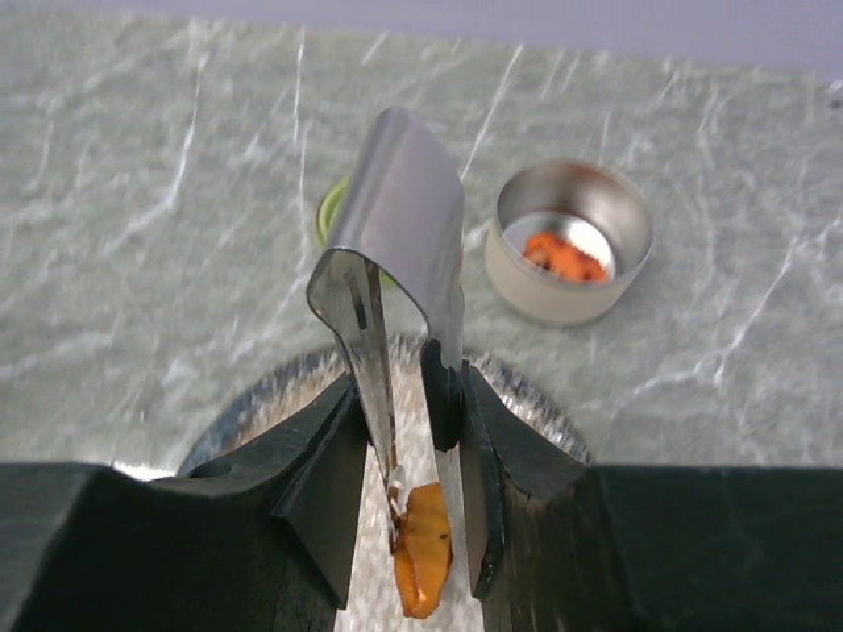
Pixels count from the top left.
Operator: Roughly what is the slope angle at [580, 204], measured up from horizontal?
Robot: 80 deg
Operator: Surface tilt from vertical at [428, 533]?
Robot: 84 deg
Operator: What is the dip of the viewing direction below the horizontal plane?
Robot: 62 deg
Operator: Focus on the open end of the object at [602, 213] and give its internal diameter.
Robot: 109 mm
